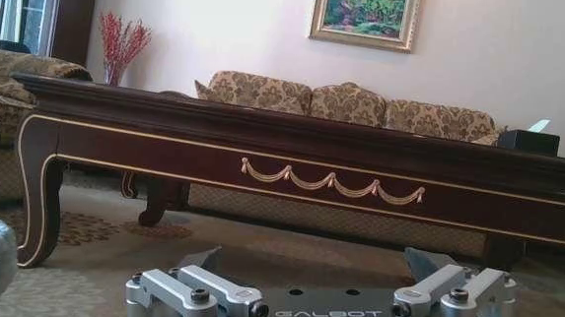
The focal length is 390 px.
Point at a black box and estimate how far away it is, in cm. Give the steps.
Pixel: (540, 144)
Edges: (499, 136), (557, 146)
Size in pixels = sqrt((557 - 499)^2 + (146 - 136)^2) = 59 px
Physical size ≈ 16.6 cm
Depth = focal length * physical size / size in pixels = 390 * 16.6 / 59 = 109.7 cm
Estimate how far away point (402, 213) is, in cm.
94.6
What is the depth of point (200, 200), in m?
2.15
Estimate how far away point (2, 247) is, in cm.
43.8
